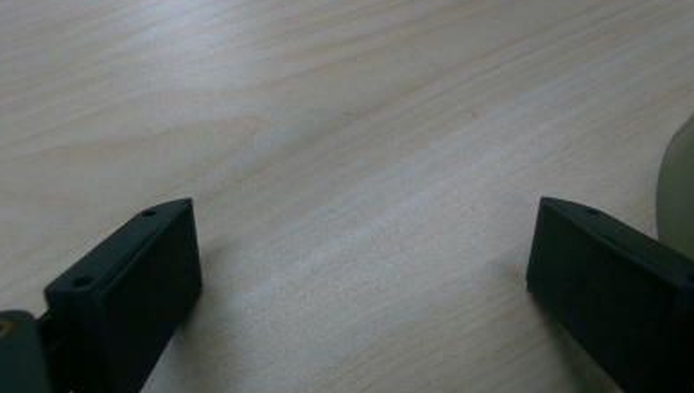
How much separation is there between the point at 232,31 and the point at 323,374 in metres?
0.156

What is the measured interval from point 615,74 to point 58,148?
23.8 centimetres

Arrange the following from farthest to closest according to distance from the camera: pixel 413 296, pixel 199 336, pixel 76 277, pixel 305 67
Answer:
pixel 305 67 > pixel 413 296 > pixel 199 336 > pixel 76 277

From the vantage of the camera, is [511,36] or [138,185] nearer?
[138,185]

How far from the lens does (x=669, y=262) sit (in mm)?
70

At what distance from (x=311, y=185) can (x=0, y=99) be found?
14.4 cm

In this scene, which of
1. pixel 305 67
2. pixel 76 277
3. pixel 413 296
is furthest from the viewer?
pixel 305 67

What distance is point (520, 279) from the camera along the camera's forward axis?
13.0cm

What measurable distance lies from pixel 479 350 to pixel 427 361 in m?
0.016

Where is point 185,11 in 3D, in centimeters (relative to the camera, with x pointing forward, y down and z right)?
(18.9, -9.3, -8.1)

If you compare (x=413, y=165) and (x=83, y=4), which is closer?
(x=413, y=165)

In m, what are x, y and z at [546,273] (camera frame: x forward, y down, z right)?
(0.096, 0.019, 0.048)

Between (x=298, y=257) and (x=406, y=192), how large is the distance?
1.81 inches

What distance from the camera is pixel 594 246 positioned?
80 mm

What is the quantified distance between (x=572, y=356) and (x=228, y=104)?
15.1 centimetres

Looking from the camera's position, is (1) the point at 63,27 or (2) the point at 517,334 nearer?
(2) the point at 517,334

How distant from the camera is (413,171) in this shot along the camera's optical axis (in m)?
0.149

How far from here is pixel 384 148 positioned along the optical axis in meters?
0.154

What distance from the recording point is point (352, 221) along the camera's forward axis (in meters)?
0.139

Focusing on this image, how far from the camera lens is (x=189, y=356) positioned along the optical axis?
106mm

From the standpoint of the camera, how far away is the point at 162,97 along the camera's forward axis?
0.538 ft

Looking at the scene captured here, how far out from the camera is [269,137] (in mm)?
156

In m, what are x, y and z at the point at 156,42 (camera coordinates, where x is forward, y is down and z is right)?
(0.179, -0.073, -0.090)
